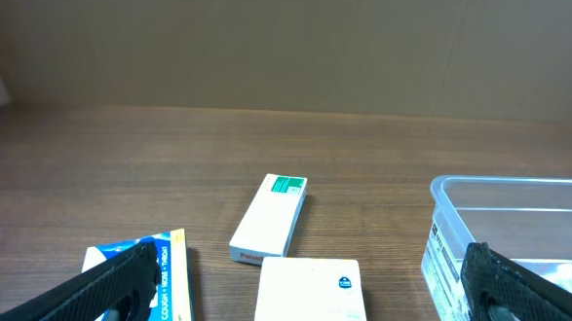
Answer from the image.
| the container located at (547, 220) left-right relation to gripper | right |
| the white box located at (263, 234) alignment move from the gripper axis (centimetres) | 4.6 left, 13.5 down |
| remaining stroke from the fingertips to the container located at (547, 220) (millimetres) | 166 |
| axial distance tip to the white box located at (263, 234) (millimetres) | 162 |
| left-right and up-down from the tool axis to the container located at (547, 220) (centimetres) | 22.3 right, 12.1 down |
